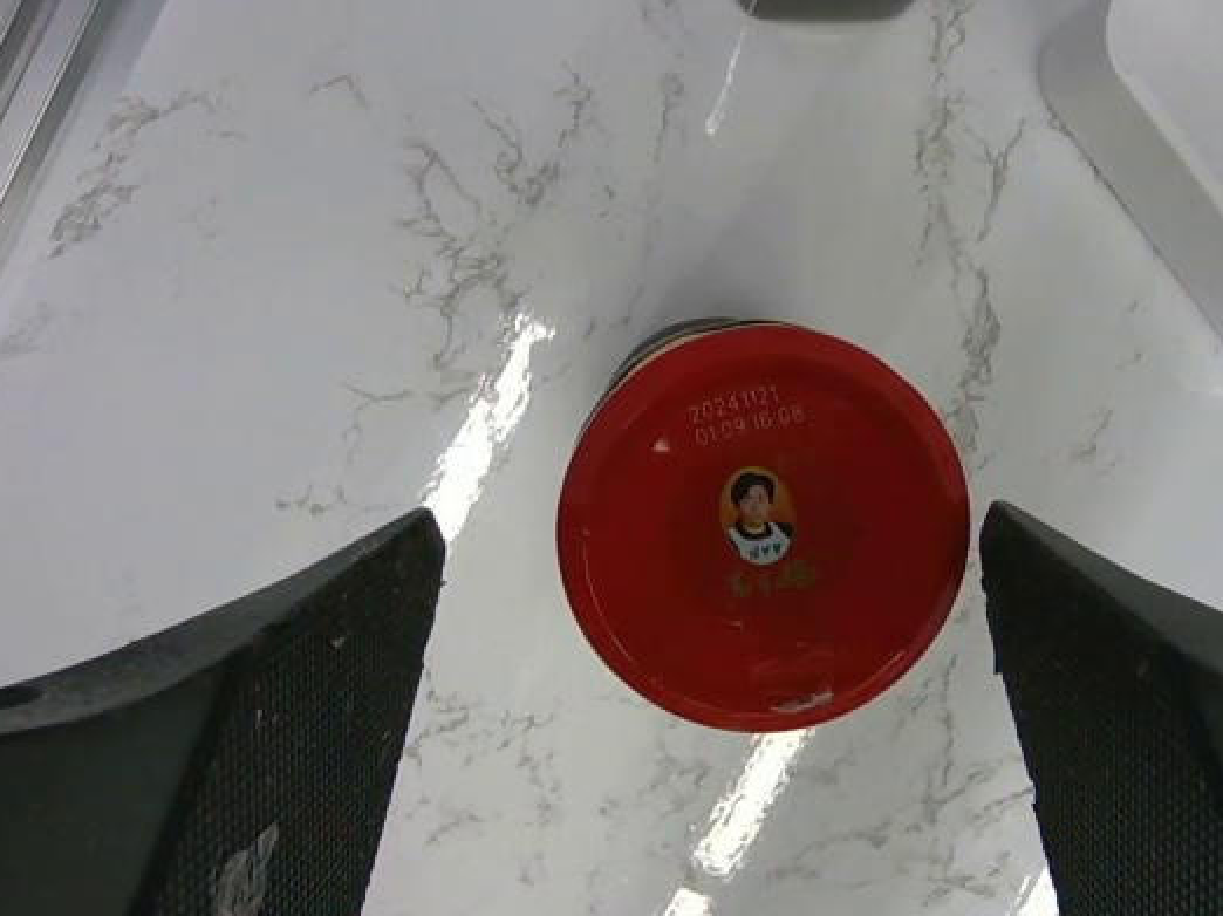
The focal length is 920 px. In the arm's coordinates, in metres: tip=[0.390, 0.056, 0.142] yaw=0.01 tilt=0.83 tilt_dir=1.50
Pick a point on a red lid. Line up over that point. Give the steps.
Red lid: at (762, 514)
Where the gripper would land: (705, 528)
Offset right in the image ≈ 0.009 m
Offset up in the image ≈ 0.003 m
Image right, in the arm's axes = (cos(yaw), sin(yaw)) = (cos(0.01), sin(0.01)) = (1.000, 0.010)
Image up, in the arm's axes = (-sin(yaw), cos(yaw)) = (-0.010, 1.000)
Move = offset right × image right + offset up × image up = 0.009 × (1.000, 0.010) + 0.003 × (-0.010, 1.000) = (0.009, 0.003) m
Goal = tip + move = (0.390, 0.056) + (0.009, 0.003) = (0.399, 0.059) m
Distance to move = √(0.009² + 0.003²) = 0.009 m
Lined up before moving (within 0.02 m)? 0.009 < 0.02, so yes
